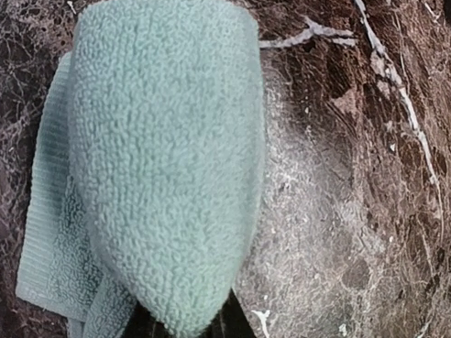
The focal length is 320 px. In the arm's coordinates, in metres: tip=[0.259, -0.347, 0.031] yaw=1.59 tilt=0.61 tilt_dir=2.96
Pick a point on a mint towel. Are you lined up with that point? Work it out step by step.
Mint towel: pixel (165, 149)
Where the gripper would land if it went straight down: (187, 289)
Error right in the image: about -0.009 m
Error up in the image: about 0.042 m
Image right, in the arm's axes = (cos(yaw), sin(yaw)) = (cos(1.59), sin(1.59)) = (-0.019, 1.000)
Image up, in the arm's axes = (-sin(yaw), cos(yaw)) = (-1.000, -0.019)
Move = error right * image right + error up * image up = -0.009 * (-0.019, 1.000) + 0.042 * (-1.000, -0.019) = (-0.042, -0.010) m
New position = tip + move = (0.259, -0.347) + (-0.042, -0.010) = (0.217, -0.357) m
Distance to move = sqrt((-0.042)^2 + (-0.010)^2) = 0.043 m
Lined up (within 0.02 m)? 0.043 >= 0.02, so no
